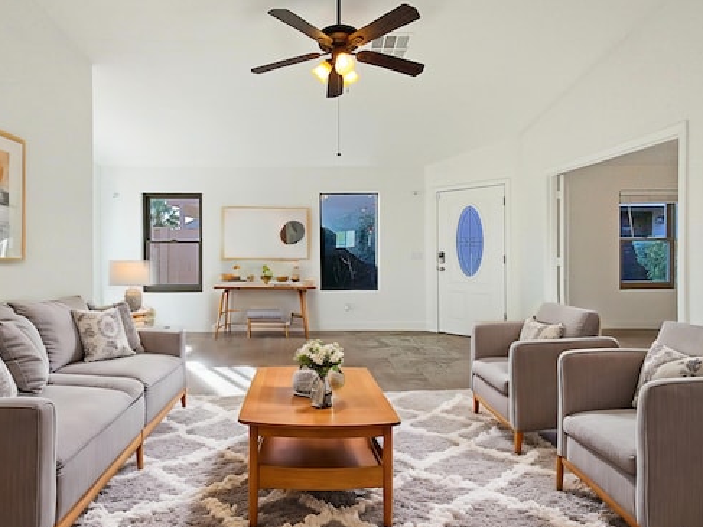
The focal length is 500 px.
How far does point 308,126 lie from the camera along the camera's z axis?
596cm

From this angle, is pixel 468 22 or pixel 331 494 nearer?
pixel 331 494

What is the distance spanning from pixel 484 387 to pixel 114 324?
255 cm

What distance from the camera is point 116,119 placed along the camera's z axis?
5.47 metres

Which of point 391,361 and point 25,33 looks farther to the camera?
point 391,361

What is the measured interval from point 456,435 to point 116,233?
5.84m

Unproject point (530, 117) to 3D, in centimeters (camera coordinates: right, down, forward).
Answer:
(198, -163, 570)

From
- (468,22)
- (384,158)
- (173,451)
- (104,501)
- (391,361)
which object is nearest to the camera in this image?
(104,501)

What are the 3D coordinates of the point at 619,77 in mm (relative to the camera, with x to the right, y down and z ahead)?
(2143, -1497, 4135)

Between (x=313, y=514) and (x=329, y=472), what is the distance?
9.0 inches

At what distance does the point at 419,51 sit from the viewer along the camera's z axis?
4.38 m

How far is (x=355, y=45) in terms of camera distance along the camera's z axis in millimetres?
2961

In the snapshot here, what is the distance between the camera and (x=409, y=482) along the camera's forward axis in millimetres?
2615

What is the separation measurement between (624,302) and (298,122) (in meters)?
5.40

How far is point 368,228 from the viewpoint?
25.0 feet

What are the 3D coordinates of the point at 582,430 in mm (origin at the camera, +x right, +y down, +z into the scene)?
(1028, 748, 2348)

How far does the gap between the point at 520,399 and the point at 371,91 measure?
3435 mm

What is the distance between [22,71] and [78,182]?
107 cm

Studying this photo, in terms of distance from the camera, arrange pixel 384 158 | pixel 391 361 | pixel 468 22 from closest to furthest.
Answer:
pixel 468 22
pixel 391 361
pixel 384 158

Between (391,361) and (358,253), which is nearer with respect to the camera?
(391,361)

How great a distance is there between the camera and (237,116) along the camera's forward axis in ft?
18.3

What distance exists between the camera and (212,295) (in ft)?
23.8

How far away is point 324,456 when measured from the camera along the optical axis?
7.94ft
